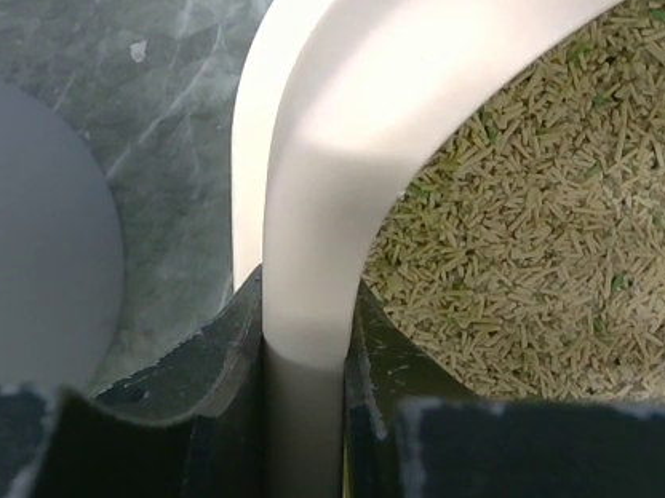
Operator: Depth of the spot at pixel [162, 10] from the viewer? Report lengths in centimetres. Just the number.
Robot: 29.7
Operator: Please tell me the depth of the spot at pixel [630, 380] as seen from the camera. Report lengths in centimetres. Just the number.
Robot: 23.7
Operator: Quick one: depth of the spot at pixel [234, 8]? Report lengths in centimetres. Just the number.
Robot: 29.2
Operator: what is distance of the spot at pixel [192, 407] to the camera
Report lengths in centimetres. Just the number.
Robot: 7.1
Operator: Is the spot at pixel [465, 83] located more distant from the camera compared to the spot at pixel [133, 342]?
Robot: no
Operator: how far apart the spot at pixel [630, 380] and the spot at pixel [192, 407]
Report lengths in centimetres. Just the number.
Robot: 21.2
